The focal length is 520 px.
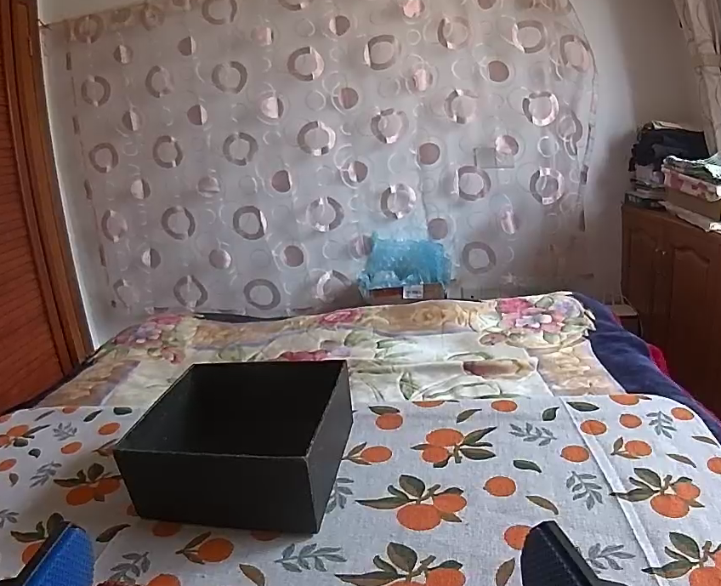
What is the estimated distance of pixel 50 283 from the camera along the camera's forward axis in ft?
4.25

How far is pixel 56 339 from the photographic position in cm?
130.0

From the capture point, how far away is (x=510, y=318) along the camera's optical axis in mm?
1414

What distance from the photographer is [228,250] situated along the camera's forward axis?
86.84 inches

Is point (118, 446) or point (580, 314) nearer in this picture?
point (118, 446)

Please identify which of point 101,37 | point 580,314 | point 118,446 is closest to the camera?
point 118,446

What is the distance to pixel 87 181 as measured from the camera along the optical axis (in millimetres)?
2123

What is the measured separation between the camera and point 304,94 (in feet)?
6.69

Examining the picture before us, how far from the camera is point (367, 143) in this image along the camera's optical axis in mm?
2095

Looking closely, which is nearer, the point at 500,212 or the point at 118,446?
the point at 118,446

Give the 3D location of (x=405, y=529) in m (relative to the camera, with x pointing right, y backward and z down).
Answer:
(0.028, -0.281, 0.135)

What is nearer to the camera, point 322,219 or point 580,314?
point 580,314

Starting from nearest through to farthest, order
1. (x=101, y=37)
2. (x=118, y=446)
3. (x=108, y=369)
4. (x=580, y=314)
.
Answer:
(x=118, y=446)
(x=108, y=369)
(x=580, y=314)
(x=101, y=37)

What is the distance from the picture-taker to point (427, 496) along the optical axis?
309 millimetres

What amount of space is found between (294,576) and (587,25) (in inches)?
92.25

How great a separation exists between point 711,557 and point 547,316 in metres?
1.23

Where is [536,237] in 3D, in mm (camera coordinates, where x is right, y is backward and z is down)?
(736, -2118, -249)

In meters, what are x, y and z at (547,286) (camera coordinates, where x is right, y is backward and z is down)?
(0.800, -2.157, -0.049)

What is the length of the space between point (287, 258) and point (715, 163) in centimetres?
173.6

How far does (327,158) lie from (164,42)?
2.906 ft

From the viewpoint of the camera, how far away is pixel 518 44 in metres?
1.93

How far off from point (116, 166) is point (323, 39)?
104.1 cm

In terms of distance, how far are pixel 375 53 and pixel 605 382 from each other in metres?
1.57
